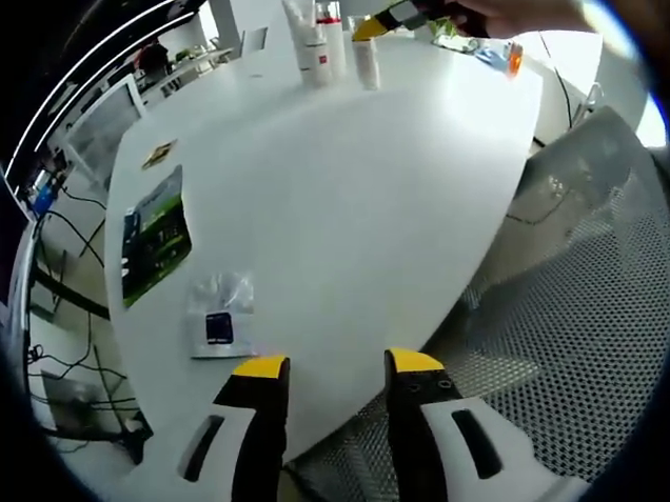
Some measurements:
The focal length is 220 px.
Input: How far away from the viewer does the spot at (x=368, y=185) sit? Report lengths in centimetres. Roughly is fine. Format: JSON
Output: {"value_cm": 18}
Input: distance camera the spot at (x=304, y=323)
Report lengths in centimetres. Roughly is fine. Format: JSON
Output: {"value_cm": 14}
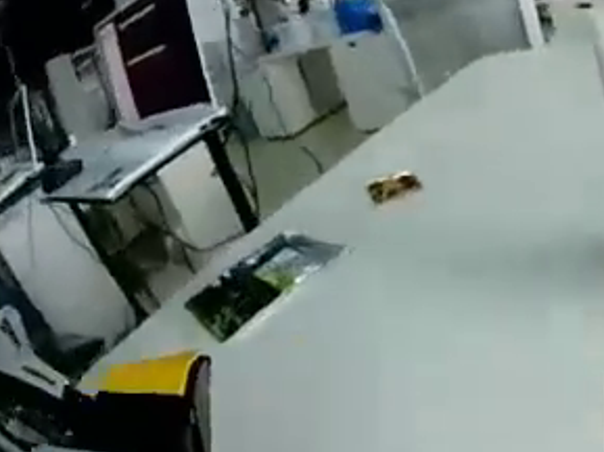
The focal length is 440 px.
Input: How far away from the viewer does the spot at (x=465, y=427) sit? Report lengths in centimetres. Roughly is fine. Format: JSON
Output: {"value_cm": 22}
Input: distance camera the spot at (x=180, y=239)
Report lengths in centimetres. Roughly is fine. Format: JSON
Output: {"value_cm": 207}
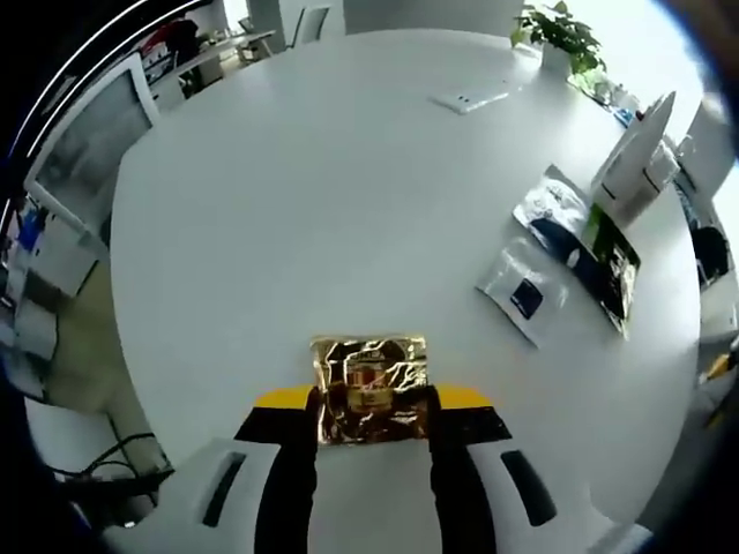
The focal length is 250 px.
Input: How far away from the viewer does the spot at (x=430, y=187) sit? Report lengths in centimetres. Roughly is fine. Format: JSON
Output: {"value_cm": 18}
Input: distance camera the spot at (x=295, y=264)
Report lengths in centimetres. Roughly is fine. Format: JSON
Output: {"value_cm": 15}
